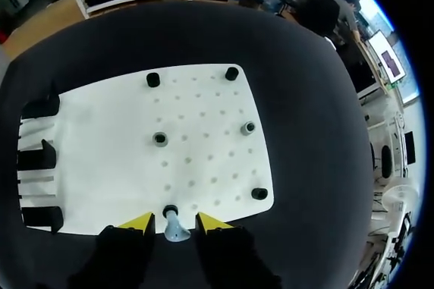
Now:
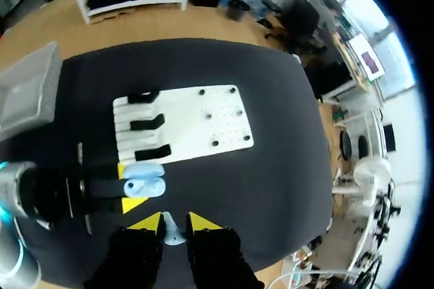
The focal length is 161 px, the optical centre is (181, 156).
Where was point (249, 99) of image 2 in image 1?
[269, 97]
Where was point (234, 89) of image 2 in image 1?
[236, 72]
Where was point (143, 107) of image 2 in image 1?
[46, 123]
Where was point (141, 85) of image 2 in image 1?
[57, 82]
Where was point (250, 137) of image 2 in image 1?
[266, 190]
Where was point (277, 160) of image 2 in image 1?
[312, 227]
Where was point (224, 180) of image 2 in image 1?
[191, 281]
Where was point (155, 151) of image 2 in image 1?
[45, 215]
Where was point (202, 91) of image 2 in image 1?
[155, 77]
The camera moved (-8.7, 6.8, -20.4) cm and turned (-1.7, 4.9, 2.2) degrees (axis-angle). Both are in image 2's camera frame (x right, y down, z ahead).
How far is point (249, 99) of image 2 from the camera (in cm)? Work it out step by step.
Match in image 1: (269, 97)
Lens distortion: too large to triangulate
Depth ~ 36.4 cm
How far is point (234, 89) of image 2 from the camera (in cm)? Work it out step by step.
Match in image 1: (236, 72)
Lens distortion: too large to triangulate
Depth ~ 35.0 cm
